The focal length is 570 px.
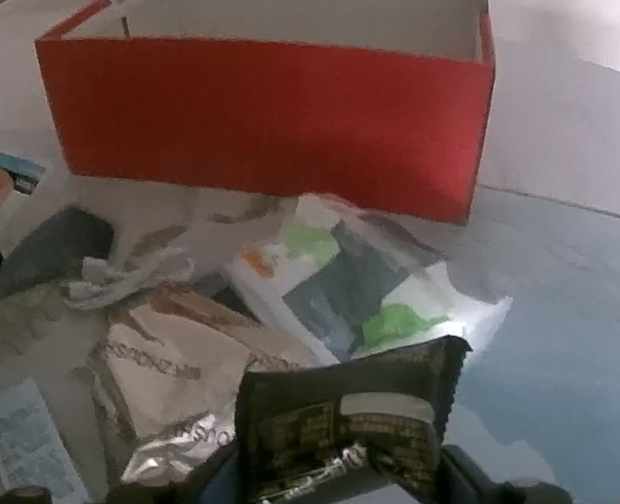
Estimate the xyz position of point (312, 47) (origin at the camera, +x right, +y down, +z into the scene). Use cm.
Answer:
(0.0, -10.6, 28.5)

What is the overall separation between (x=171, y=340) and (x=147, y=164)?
0.583 feet

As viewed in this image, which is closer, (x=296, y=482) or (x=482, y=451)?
(x=296, y=482)

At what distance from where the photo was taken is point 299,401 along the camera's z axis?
0.135m

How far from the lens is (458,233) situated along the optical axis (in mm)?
338

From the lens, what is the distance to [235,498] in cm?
11.9

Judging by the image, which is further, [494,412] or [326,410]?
[494,412]

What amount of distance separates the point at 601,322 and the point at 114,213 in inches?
11.83

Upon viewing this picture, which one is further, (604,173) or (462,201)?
(604,173)

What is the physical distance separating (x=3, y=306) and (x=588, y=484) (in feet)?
1.049

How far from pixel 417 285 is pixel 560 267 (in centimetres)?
12.3

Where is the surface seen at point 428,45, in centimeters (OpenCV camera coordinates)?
(10.0, -18.1, 46.8)

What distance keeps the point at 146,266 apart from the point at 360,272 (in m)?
0.133

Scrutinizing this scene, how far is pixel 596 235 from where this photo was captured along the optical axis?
0.338m

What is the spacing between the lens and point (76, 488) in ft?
0.620

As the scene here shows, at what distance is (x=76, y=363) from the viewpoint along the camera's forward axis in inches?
10.63

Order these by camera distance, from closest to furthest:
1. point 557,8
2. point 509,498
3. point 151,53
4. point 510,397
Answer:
point 509,498 → point 510,397 → point 151,53 → point 557,8

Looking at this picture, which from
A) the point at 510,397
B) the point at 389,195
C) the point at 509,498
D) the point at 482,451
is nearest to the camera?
the point at 509,498

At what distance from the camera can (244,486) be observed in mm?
125

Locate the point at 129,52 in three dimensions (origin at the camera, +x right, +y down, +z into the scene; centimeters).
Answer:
(-10.5, -11.8, 31.0)

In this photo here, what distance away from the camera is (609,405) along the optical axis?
0.801 feet

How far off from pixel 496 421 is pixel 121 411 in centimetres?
16.3

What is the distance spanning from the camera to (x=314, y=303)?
10.40 inches
